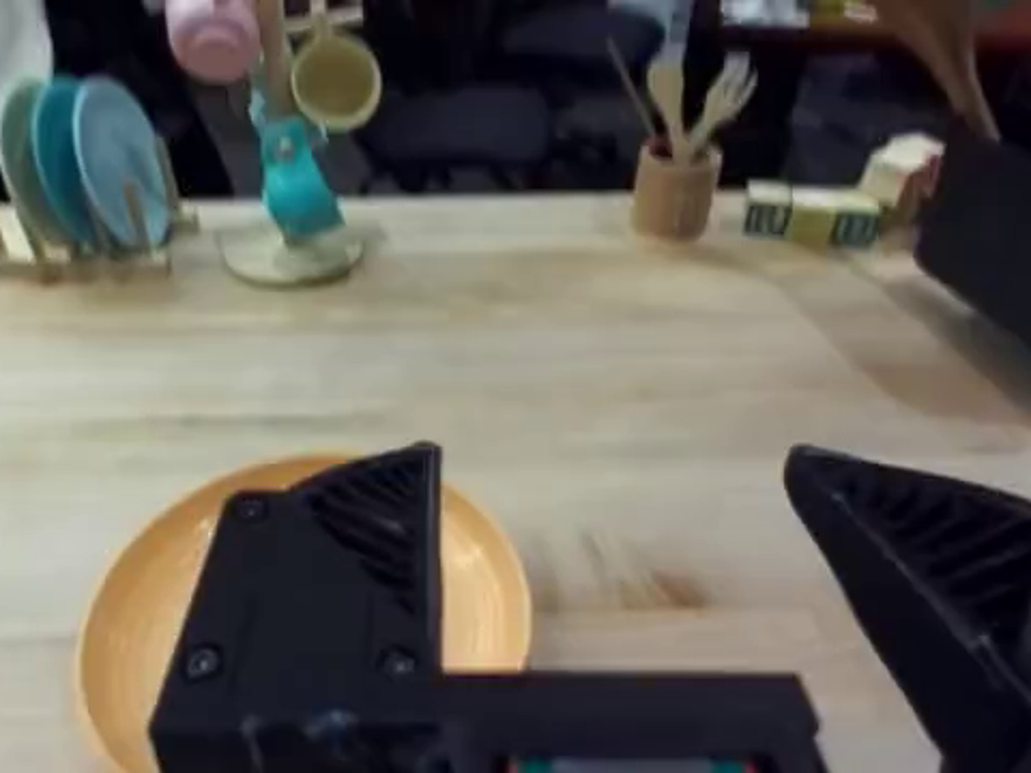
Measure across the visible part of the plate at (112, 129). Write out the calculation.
Real size ≈ 12.3 cm
Edges: (103, 78), (134, 245)
Size in pixels = √((134 - 103)² + (245 - 78)²) = 170 px
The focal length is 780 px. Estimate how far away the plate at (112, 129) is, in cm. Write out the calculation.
Distance from the camera = focal length · real size / size in pixels = 780 · 12.3 / 170 = 56.4 cm
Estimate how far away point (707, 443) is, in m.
0.402
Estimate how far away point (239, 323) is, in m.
0.477
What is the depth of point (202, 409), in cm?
42.1
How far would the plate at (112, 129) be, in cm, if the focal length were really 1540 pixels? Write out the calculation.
Distance from the camera = focal length · real size / size in pixels = 1540 · 12.3 / 170 = 111.4 cm
